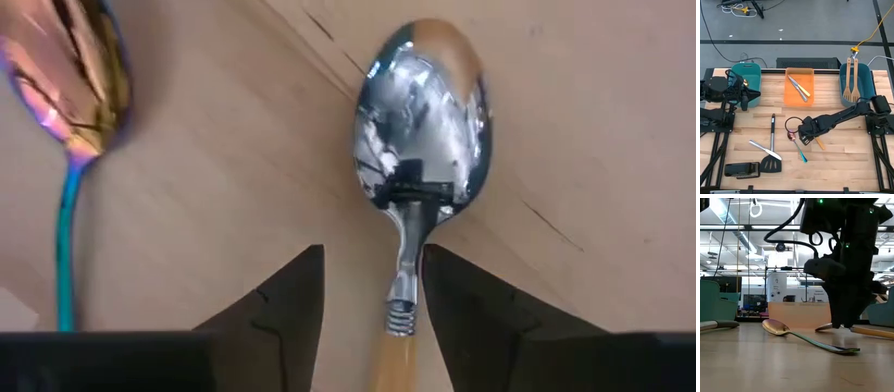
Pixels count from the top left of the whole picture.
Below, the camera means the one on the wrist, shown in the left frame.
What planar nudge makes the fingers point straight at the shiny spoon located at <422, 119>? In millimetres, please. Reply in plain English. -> 12 millimetres to the right and 41 millimetres up in the gripper frame.
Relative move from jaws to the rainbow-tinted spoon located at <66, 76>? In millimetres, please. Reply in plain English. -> 89 millimetres to the left, 53 millimetres up and 8 millimetres forward to reach the rainbow-tinted spoon located at <66, 76>.
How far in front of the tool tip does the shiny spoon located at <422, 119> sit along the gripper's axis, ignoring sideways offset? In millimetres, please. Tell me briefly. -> Approx. 7 millimetres.
